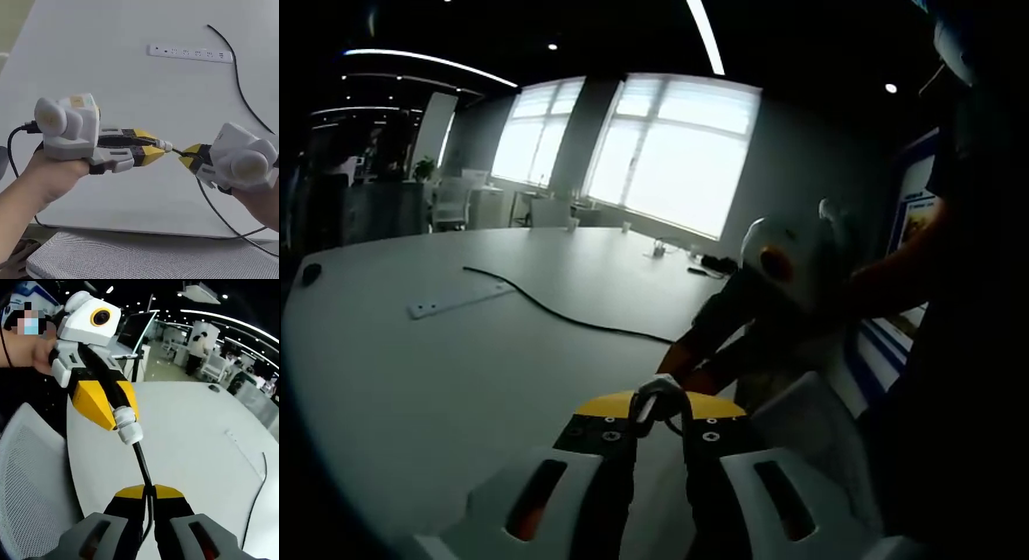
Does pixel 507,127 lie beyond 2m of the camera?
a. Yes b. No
a. Yes
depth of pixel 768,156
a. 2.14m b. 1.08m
a. 2.14m
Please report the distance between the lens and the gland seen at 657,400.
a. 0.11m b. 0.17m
a. 0.11m
